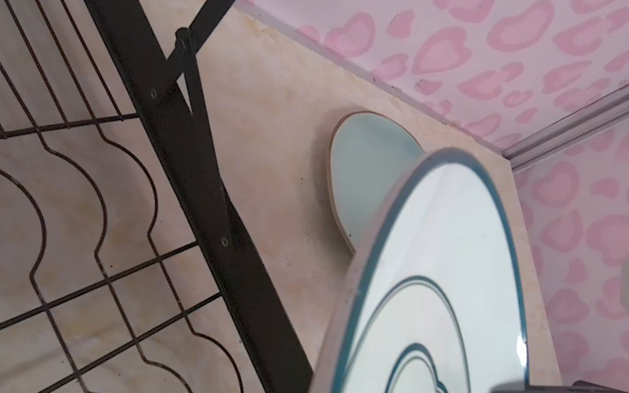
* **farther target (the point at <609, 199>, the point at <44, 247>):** point at <609, 199>
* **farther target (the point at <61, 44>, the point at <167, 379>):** point at <61, 44>
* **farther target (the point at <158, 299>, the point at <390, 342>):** point at <158, 299>
